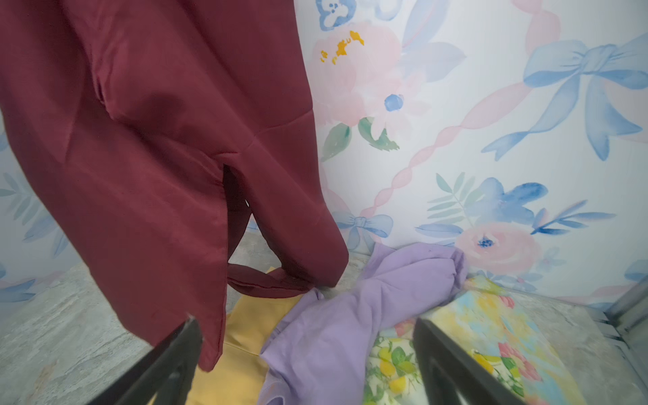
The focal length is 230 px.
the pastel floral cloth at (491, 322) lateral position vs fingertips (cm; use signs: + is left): -29
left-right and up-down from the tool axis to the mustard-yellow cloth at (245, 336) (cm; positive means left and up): (10, -27)
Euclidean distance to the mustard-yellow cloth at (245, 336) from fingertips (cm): 33
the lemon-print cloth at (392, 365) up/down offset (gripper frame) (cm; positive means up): -25
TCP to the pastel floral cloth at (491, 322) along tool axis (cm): 17
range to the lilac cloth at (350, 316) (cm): 34
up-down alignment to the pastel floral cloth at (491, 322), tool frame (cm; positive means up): -23
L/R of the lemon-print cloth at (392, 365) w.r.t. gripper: right
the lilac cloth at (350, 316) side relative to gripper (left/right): right
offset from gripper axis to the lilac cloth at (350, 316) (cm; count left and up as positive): (-7, -21)
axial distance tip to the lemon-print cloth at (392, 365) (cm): 13
